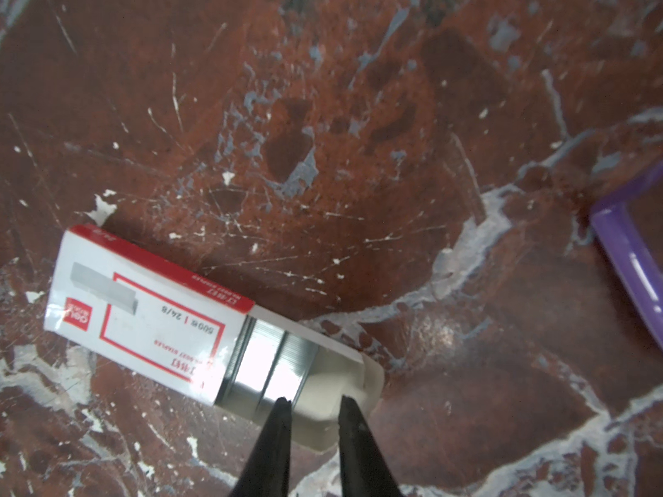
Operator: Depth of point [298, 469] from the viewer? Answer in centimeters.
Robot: Roughly 12 cm from the viewpoint.
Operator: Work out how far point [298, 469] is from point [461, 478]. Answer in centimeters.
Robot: Around 7 cm, point to point.
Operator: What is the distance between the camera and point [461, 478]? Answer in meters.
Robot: Depth: 0.11 m.
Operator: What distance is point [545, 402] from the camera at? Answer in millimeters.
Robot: I'd say 107 mm.
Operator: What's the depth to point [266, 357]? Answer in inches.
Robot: That's 4 in.
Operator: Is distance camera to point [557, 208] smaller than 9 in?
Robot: yes
